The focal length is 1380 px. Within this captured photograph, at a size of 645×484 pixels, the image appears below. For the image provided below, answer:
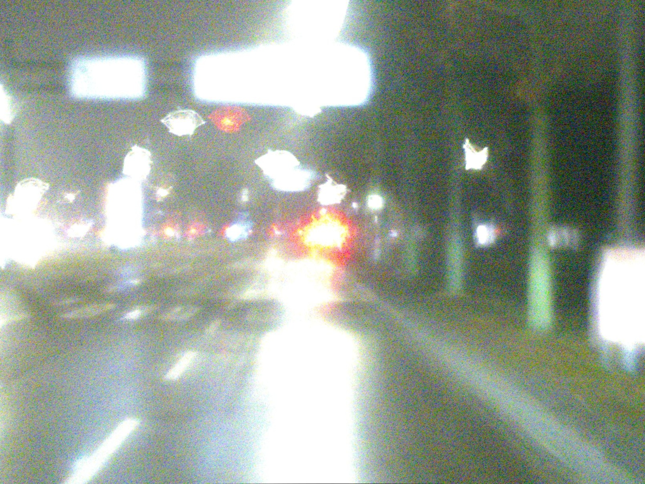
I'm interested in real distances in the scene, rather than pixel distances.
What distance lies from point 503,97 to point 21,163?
18.5m

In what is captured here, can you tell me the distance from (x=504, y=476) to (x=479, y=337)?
951 cm

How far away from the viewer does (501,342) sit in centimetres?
1704

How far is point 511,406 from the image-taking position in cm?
1182

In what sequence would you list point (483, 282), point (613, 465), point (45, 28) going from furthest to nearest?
point (45, 28), point (483, 282), point (613, 465)

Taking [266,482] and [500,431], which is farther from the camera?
[266,482]

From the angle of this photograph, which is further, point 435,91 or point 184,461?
point 435,91

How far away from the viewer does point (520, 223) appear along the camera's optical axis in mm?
62652

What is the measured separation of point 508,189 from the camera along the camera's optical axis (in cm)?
6634

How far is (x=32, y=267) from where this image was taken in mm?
40485

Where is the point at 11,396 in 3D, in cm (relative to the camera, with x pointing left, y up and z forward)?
(273, -135, 1216)

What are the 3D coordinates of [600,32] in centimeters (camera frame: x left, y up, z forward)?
(-378, 283, 1876)

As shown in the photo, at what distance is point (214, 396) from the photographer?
141 ft

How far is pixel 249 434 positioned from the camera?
141 ft

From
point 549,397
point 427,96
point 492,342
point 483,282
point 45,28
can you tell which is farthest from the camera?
point 45,28

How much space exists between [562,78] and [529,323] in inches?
183

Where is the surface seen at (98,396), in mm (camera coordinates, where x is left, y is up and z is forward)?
(6968, -4775, 42966)

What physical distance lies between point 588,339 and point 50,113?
27436mm

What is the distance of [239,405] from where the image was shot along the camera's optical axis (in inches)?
1691

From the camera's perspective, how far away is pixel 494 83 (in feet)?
95.2

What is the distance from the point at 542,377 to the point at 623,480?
501 centimetres

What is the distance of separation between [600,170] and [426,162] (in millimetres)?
19852

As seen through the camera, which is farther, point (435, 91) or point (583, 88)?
point (435, 91)
